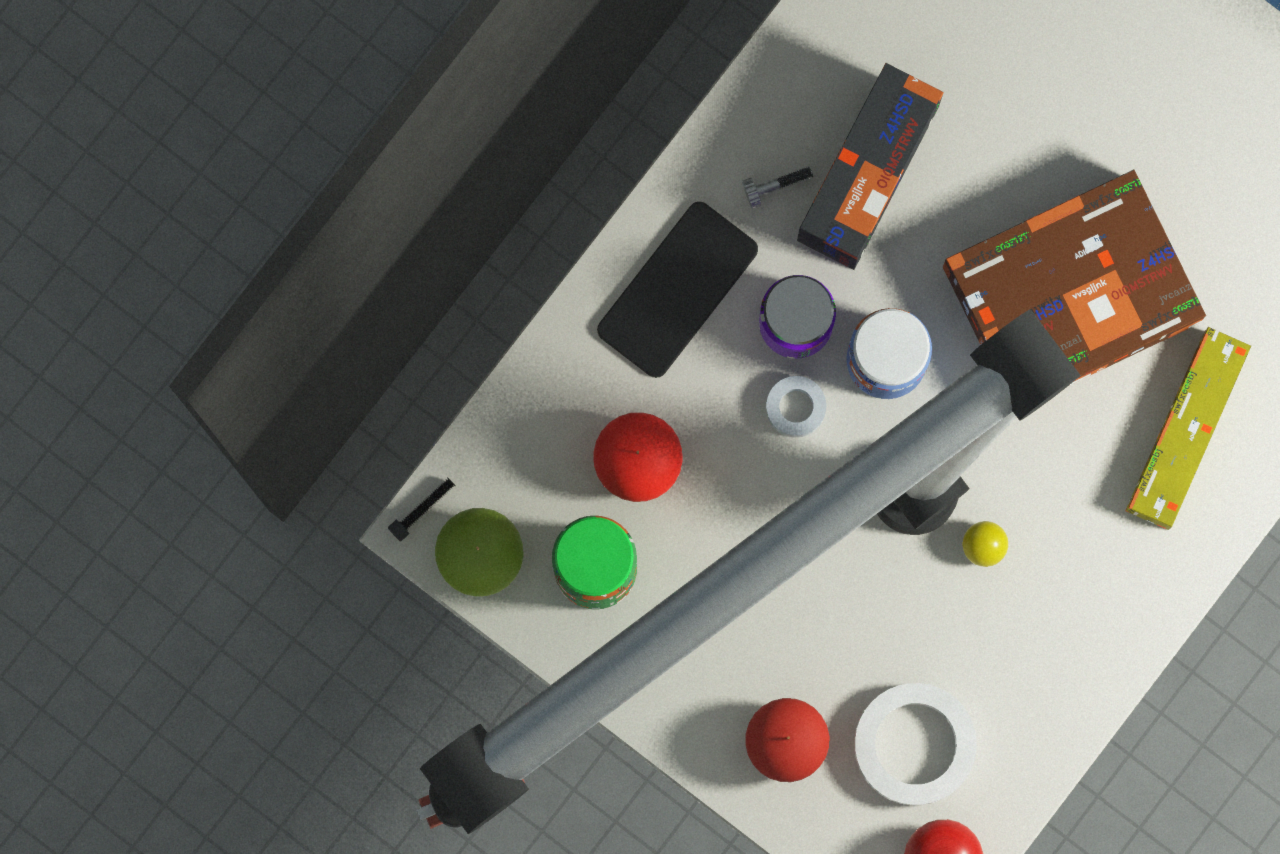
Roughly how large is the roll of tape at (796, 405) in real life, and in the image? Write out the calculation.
Physical span ≈ 5.7 cm
Edge pixels: (796, 376), (796, 437)
Span in pixels = 437 - 376 = 61 px
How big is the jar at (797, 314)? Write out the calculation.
Physical span ≈ 7.8 cm
Edge pixels: (797, 275), (797, 358)
Span in pixels = 358 - 275 = 83 px
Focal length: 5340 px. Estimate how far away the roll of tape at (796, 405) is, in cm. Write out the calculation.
Depth = focal length × physical span / span in pixels = 5340 × 5.7 / 61 = 499.0 cm
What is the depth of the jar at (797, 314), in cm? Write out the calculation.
Depth = focal length × physical span / span in pixels = 5340 × 7.8 / 83 = 501.8 cm
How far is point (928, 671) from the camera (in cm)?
498.9
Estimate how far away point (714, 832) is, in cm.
572.6
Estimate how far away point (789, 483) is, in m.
5.008
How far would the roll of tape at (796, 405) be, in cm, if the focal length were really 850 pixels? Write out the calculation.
Depth = focal length × physical span / span in pixels = 850 × 5.7 / 61 = 79.4 cm
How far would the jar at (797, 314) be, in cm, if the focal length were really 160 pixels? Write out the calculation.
Depth = focal length × physical span / span in pixels = 160 × 7.8 / 83 = 15.0 cm
